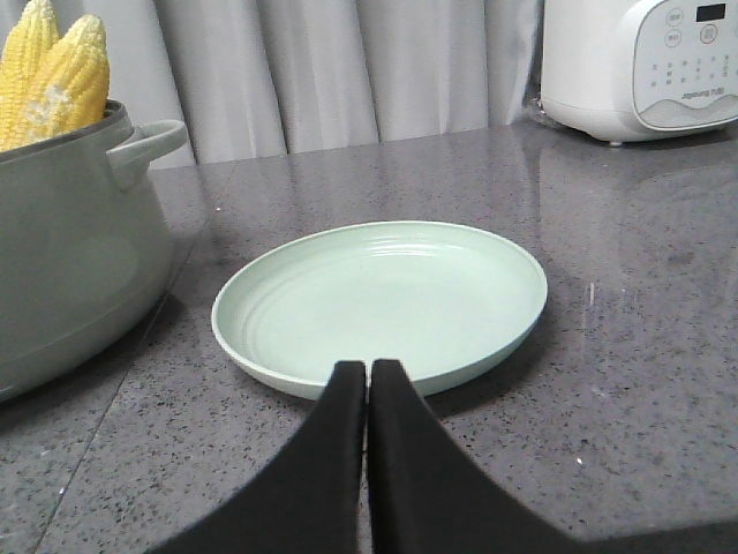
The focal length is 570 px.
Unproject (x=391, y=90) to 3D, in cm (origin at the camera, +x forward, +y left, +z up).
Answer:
(78.1, -3.0, 23.2)

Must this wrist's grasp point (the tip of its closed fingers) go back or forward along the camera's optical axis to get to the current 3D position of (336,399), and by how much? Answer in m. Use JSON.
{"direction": "back", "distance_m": 0.023}

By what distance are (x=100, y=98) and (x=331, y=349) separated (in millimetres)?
227

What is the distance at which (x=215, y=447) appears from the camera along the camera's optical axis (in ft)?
0.91

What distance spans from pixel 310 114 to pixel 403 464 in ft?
2.46

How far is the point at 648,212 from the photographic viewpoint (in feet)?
1.55

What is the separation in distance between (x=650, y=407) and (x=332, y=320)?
0.18m

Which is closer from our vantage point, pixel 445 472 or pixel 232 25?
pixel 445 472

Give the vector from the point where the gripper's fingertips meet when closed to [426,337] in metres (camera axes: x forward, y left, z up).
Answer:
(0.209, -0.033, -0.014)

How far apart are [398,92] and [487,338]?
0.54 metres

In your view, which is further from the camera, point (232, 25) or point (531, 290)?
point (232, 25)

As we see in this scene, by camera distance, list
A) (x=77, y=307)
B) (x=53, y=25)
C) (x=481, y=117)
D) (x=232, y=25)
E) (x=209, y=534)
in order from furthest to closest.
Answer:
(x=481, y=117) → (x=232, y=25) → (x=53, y=25) → (x=77, y=307) → (x=209, y=534)

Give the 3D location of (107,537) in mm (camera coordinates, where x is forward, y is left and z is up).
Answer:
(236, 107, -113)

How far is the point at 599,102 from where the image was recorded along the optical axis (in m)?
0.62

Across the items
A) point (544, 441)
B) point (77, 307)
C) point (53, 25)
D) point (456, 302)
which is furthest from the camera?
point (53, 25)

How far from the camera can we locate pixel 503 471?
0.24 m

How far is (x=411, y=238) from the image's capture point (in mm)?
425

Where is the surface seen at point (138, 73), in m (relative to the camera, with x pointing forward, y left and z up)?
(0.732, 0.292, 0.238)

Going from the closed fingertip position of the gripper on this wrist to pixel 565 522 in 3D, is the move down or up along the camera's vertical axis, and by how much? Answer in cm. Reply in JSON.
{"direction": "down", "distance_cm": 6.9}

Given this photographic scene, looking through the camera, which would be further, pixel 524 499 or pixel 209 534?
pixel 524 499

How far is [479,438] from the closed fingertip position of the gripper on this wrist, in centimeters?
15.9

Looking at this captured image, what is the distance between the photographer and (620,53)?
57.5 centimetres

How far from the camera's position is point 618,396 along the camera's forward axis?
0.28m

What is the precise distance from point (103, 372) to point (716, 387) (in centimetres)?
33.2

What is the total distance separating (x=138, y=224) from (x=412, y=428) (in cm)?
31.0

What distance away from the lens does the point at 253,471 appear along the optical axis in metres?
0.26

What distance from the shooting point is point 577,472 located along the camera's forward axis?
0.24m
